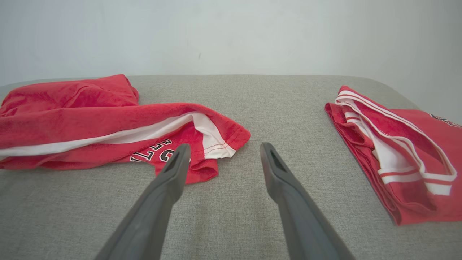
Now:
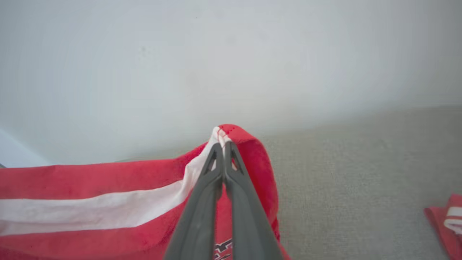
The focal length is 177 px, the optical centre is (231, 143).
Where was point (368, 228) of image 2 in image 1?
[284, 112]
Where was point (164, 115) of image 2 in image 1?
[116, 37]
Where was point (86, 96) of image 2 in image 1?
out of view
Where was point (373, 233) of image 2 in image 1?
[287, 115]
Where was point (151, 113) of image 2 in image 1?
[100, 31]
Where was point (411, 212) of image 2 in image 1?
[315, 108]
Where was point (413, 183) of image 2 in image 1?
[320, 97]
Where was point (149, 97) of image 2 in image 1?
[104, 11]
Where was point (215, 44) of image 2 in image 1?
out of view
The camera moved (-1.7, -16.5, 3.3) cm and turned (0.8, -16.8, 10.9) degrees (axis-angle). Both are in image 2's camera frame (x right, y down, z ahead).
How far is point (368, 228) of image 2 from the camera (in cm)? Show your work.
Same point in image 1: (284, 112)
Lens distortion: small
Without the rotation = (284, 112) rotated by (-0.8, 16.8, -10.9) degrees = (339, 94)
Shift in y = 94 - 228 = -134 px
Pixels from centre = 94 - 143 = -49 px
Depth = (focal length × move down - pixels from centre × move ahead) / shift = (177 × (-16.5) - (-49) × 3.3) / (-134) = (-2920.5 - (-161.7)) / (-134) = -2758.8 / (-134) = 20.6 cm
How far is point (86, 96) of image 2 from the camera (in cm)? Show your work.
Same point in image 1: out of view, so can't triangulate
Estimated depth ≈ 57.7 cm
